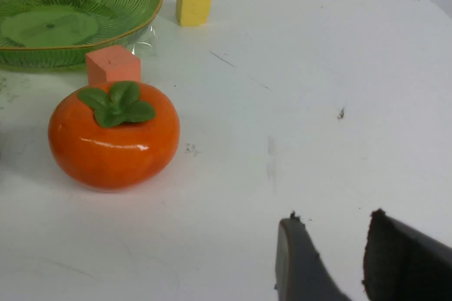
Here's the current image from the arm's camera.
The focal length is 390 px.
What's the depth to the persimmon? Roughly is fine.
248 millimetres.

I'm wondering whether the persimmon is less wide than 120 millimetres. (Y/N)
Y.

Quick one: depth of the pink cube? Roughly is fine.
339 millimetres.

